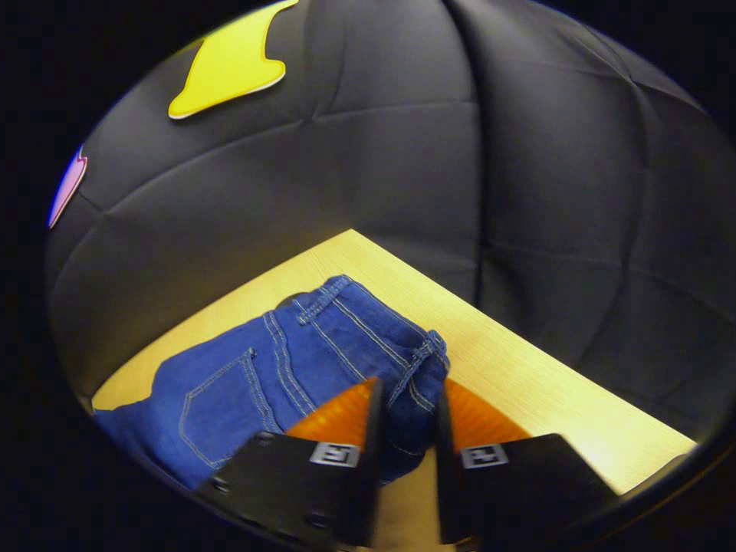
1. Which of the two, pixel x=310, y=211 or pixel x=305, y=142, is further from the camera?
Pixel x=310, y=211
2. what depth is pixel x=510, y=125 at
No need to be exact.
About 267 millimeters
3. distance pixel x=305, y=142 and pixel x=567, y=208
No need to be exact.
About 417 millimeters
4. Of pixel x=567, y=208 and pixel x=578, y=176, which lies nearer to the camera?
Pixel x=578, y=176
